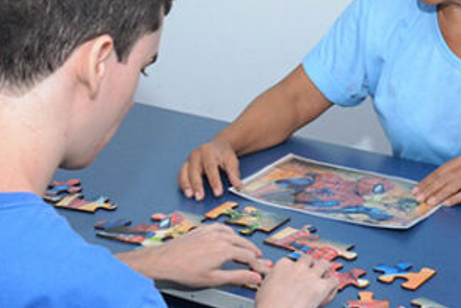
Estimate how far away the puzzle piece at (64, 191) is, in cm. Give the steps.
Endpoints: (43, 196), (82, 182)
True span ≈ 8.3 cm
Apparent span = √((82 - 43)² + (196 - 182)²) = 41 px
Focal length ≈ 1070 px
Depth = focal length × true span / apparent span = 1070 × 8.3 / 41 = 216.6 cm
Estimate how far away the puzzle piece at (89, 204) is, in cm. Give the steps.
Endpoints: (55, 201), (117, 208)
True span ≈ 11.9 cm
Apparent span = √((117 - 55)² + (208 - 201)²) = 62 px
Depth = focal length × true span / apparent span = 1070 × 11.9 / 62 = 205.4 cm
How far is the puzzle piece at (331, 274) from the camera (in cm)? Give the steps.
Endpoints: (284, 258), (368, 282)
True span ≈ 14.2 cm
Apparent span = √((368 - 284)² + (282 - 258)²) = 87 px
Depth = focal length × true span / apparent span = 1070 × 14.2 / 87 = 174.6 cm
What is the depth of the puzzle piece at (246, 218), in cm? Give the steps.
Endpoints: (204, 220), (288, 217)
True span ≈ 15.6 cm
Apparent span = √((288 - 204)² + (220 - 217)²) = 84 px
Depth = focal length × true span / apparent span = 1070 × 15.6 / 84 = 198.7 cm
